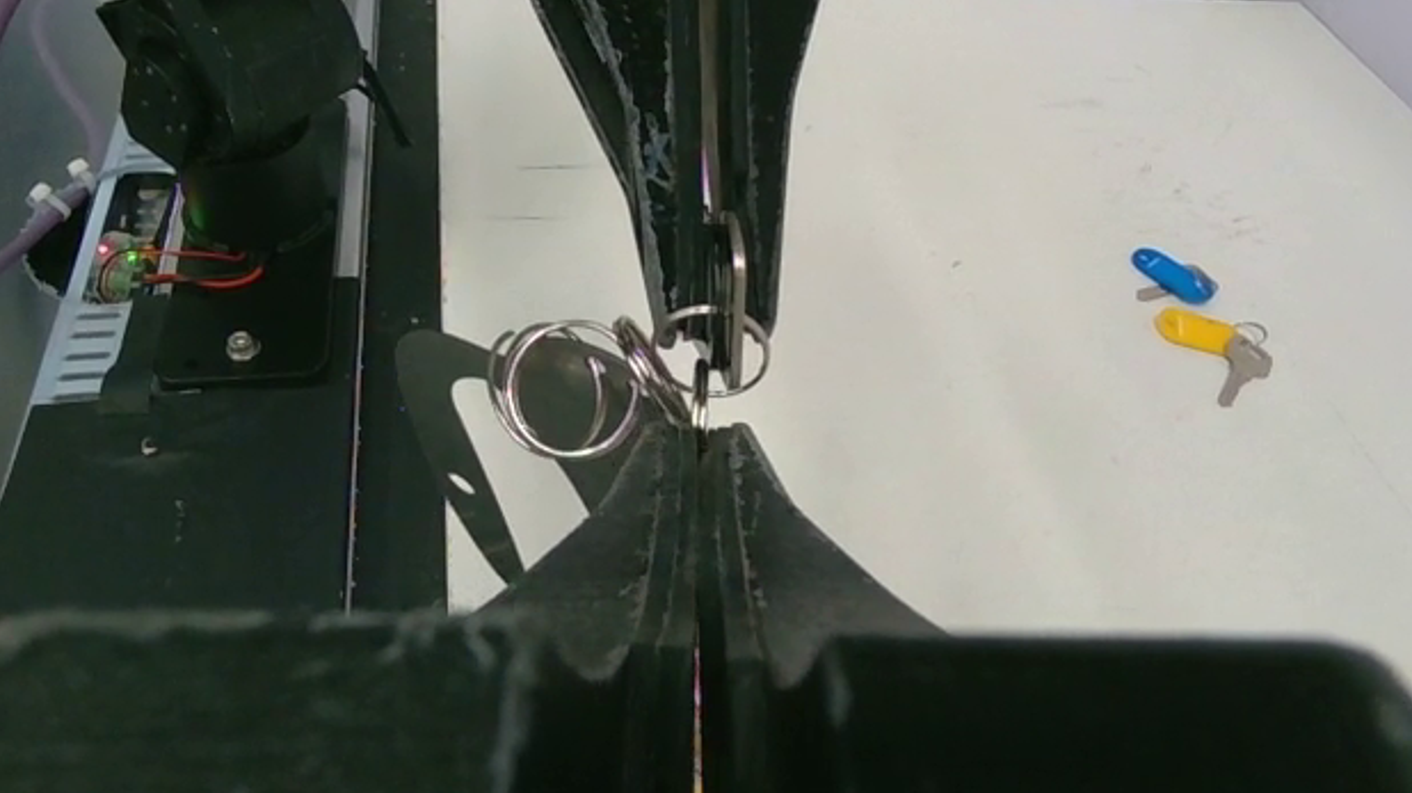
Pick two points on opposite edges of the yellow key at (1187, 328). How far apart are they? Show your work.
True span ≈ 4.0 cm
Endpoints: (1156, 318), (1228, 342)
Span in pixels = sqrt((1228 - 1156)^2 + (342 - 318)^2) = 76 px
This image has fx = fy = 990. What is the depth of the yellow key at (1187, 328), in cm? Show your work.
Distance = focal length * true span / span in pixels = 990 * 4.0 / 76 = 52.1 cm
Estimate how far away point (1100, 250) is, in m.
0.567
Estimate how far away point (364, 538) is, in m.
0.389
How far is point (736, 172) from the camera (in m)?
0.147
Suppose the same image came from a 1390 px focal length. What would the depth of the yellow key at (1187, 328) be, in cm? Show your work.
Distance = focal length * true span / span in pixels = 1390 * 4.0 / 76 = 73.2 cm
